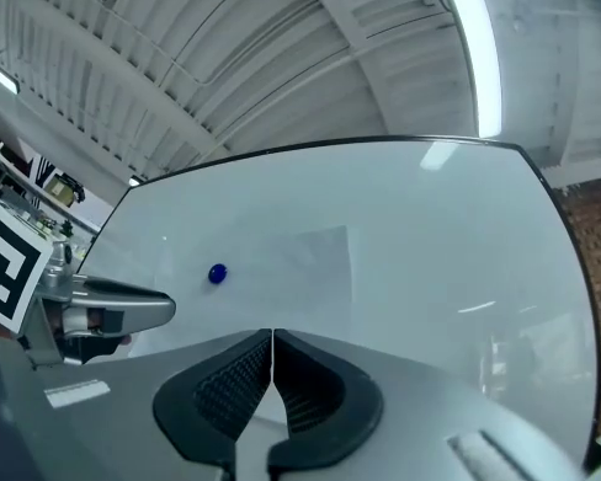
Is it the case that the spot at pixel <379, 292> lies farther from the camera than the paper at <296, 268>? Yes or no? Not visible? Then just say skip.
No
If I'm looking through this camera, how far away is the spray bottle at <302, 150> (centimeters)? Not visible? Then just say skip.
skip
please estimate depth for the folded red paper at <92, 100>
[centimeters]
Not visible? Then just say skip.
skip
